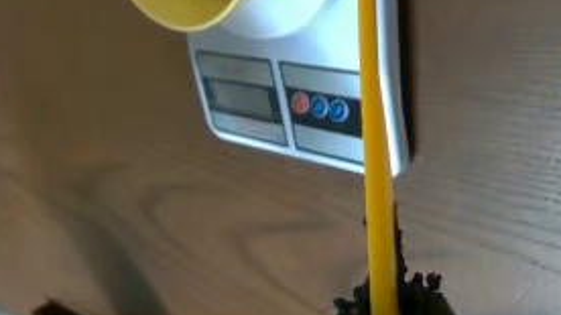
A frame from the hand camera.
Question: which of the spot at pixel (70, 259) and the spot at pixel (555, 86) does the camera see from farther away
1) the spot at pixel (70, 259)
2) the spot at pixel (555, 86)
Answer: 1) the spot at pixel (70, 259)

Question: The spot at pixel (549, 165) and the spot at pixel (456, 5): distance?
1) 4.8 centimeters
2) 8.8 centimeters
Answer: 2) 8.8 centimeters

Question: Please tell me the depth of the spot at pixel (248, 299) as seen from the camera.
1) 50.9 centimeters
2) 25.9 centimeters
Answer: 1) 50.9 centimeters

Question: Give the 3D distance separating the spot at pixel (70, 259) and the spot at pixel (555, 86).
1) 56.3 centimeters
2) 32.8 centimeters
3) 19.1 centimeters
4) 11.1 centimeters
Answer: 1) 56.3 centimeters

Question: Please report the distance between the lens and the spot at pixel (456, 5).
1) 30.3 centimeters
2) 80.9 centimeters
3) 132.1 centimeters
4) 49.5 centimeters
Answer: 1) 30.3 centimeters

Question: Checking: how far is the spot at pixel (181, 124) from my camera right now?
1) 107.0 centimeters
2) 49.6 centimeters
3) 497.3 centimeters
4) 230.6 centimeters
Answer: 2) 49.6 centimeters

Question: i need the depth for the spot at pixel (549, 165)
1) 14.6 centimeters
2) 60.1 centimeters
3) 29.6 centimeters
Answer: 3) 29.6 centimeters

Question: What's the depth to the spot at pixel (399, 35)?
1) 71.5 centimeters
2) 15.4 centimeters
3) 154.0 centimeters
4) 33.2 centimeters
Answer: 4) 33.2 centimeters

